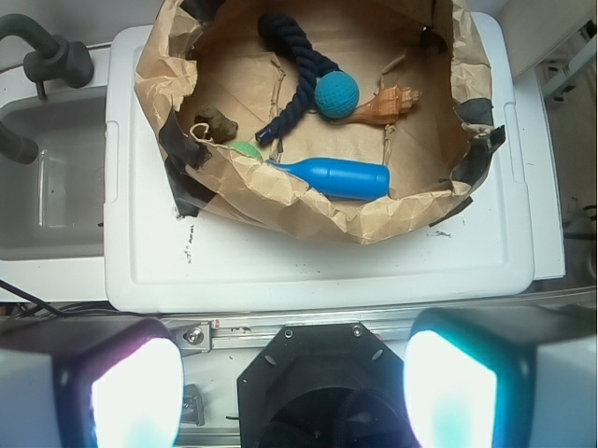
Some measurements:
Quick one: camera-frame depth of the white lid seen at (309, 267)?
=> 29.5cm
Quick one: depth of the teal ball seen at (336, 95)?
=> 28.0cm
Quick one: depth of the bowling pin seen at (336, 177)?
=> 27.6cm
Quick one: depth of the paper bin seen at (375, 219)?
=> 19.8cm
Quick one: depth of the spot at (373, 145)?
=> 30.5cm
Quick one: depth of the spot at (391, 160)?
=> 30.3cm
